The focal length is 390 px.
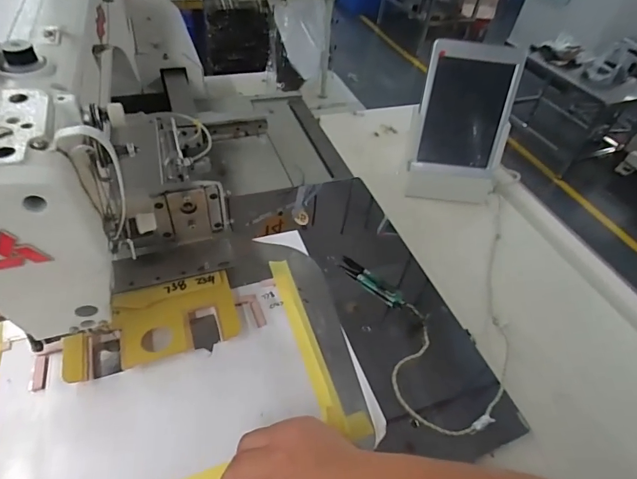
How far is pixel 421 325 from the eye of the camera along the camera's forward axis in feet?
1.639

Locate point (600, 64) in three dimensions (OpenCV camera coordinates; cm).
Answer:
(150.1, -93.0, 206.9)

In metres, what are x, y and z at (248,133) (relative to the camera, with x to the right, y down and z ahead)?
(-0.126, -0.191, 0.709)

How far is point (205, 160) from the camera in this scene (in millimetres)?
675

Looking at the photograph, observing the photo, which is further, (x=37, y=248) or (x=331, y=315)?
(x=331, y=315)

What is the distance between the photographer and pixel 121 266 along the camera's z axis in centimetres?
48.7

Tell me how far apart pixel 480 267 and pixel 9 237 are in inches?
22.64

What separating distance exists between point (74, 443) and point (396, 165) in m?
0.631

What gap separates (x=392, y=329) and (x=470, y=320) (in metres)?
0.126

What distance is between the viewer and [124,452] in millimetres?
405

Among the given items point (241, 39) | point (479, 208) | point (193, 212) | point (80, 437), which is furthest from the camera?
point (241, 39)

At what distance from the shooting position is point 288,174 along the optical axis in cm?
69.7

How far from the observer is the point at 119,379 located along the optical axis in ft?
1.382

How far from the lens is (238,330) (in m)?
0.470

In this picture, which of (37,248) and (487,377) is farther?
(487,377)

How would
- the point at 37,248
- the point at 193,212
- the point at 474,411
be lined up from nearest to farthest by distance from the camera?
the point at 37,248
the point at 474,411
the point at 193,212

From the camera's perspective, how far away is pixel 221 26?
144.0 centimetres

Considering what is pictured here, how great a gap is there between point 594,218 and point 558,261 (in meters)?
1.919

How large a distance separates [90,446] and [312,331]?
0.839ft

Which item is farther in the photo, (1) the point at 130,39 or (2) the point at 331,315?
(1) the point at 130,39

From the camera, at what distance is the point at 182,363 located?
1.462 ft

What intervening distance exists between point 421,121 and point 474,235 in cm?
21.2

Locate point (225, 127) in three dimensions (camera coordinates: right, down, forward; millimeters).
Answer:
(-162, -196, 686)
